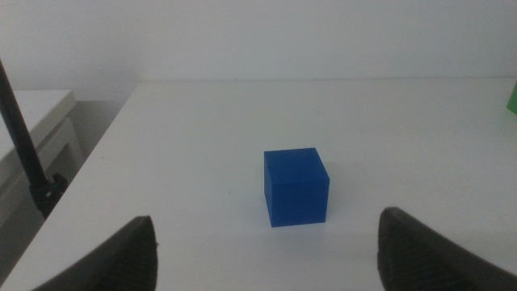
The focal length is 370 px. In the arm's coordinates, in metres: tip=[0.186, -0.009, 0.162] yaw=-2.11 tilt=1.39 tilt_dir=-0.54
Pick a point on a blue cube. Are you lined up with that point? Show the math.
Blue cube: pixel (296, 180)
Going straight down, the gripper lands: below the image
Gap right in the image ~ 0.030 m
Gap up in the image ~ 0.161 m
Image right, in the arm's axes = (cos(yaw), sin(yaw)) = (cos(-2.11), sin(-2.11)) = (-0.513, -0.858)
Image up, in the arm's axes = (-sin(yaw), cos(yaw)) = (0.858, -0.513)
Move = gap right * image right + gap up * image up = 0.030 * (-0.513, -0.858) + 0.161 * (0.858, -0.513) = (0.123, -0.108) m
Goal = tip + move = (0.186, -0.009) + (0.123, -0.108) = (0.309, -0.117) m
Distance to move = sqrt(0.123**2 + (-0.108)**2) = 0.164 m
Lined up (within 0.02 m)? 0.164 >= 0.02, so no
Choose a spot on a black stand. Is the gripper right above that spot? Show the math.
Black stand: pixel (47, 190)
Going straight down, the gripper lands: below the image
Gap right in the image ~ -0.269 m
Gap up in the image ~ 0.283 m
Image right, in the arm's axes = (cos(yaw), sin(yaw)) = (cos(-2.11), sin(-2.11)) = (-0.513, -0.858)
Image up, in the arm's axes = (-sin(yaw), cos(yaw)) = (0.858, -0.513)
Move = gap right * image right + gap up * image up = -0.269 * (-0.513, -0.858) + 0.283 * (0.858, -0.513) = (0.381, 0.086) m
Goal = tip + move = (0.186, -0.009) + (0.381, 0.086) = (0.567, 0.077) m
Distance to move = sqrt(0.381**2 + 0.086**2) = 0.391 m
Lined up (within 0.02 m)? 0.391 >= 0.02, so no
